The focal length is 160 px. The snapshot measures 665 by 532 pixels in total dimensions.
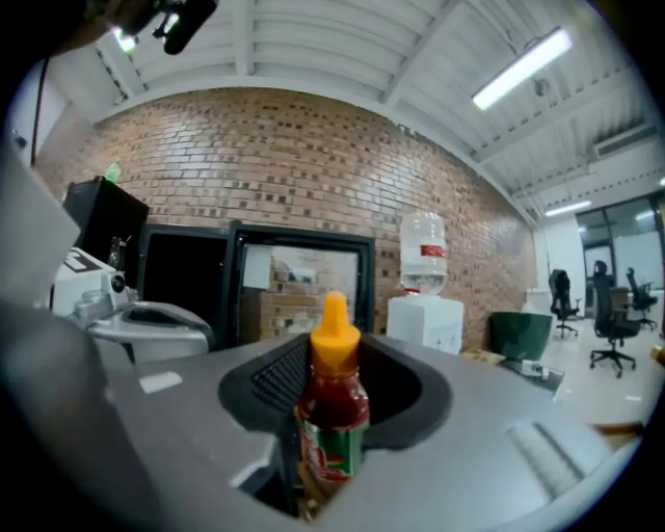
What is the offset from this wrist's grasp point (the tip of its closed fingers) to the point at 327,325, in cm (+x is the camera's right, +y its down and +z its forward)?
(0.3, -0.7, -0.4)

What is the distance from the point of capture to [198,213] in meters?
0.68

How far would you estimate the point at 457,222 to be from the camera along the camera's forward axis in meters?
1.20

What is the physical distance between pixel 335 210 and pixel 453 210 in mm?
1153

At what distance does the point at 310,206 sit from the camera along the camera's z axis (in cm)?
85.5

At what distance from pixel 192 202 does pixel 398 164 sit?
1.44m

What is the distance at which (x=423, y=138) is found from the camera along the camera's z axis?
4.108 feet

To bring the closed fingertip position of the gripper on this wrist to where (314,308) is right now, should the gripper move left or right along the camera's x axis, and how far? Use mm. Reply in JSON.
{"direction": "left", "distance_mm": 44}

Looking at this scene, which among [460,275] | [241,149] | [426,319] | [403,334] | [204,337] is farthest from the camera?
[460,275]

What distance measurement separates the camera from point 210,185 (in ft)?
2.33

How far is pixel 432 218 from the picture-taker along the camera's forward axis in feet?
2.38

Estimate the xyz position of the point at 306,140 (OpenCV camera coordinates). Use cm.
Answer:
(-18.9, -79.8, 89.5)

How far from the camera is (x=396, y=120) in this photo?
1163mm

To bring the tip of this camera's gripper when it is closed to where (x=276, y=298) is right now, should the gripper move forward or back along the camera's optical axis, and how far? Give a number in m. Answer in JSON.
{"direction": "forward", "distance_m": 0.266}

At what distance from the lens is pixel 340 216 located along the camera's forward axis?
897 mm

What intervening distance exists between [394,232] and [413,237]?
9.14 inches

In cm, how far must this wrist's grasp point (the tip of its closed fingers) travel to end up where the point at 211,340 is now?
8.8

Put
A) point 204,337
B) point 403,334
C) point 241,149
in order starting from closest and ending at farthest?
point 204,337
point 403,334
point 241,149

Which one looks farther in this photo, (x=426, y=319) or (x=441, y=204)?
(x=441, y=204)

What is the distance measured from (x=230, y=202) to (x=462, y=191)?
2060 mm

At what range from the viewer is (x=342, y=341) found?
9.9 cm

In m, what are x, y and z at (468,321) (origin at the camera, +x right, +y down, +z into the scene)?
(1.217, 0.564, 1.113)

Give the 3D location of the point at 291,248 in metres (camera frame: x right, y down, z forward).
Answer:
(-0.108, -0.028, 0.387)

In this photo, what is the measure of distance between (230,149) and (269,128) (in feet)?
0.99

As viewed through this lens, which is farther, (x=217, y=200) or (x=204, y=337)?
(x=217, y=200)

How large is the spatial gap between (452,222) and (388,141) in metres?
0.90

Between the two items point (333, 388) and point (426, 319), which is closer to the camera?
point (333, 388)
